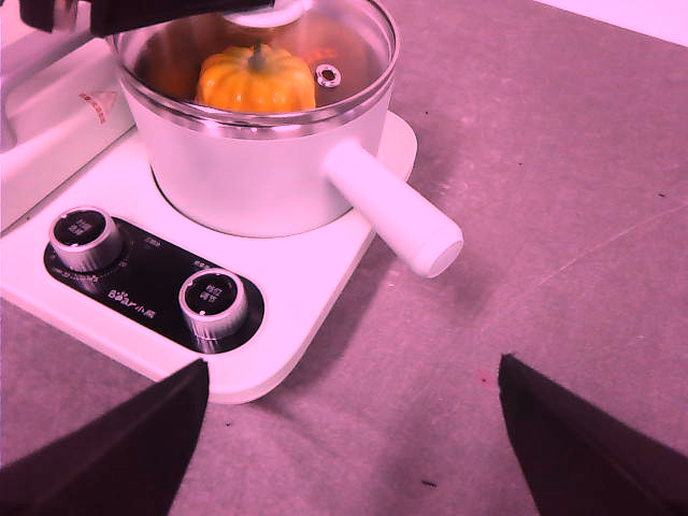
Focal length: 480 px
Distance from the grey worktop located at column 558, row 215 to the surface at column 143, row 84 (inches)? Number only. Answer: 13.0
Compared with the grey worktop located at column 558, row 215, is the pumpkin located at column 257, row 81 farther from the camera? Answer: No.
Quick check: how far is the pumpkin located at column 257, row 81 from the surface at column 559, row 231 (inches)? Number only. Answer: 10.4
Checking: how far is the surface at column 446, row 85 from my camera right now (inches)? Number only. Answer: 19.9
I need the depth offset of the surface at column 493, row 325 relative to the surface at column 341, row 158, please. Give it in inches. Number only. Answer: 3.3
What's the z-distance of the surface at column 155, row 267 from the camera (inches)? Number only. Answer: 11.0
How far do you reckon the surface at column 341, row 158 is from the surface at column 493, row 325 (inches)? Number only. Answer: 6.7
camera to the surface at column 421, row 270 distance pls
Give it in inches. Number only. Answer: 9.3
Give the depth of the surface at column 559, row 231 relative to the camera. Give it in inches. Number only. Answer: 15.7
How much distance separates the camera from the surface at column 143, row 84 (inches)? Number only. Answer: 9.3
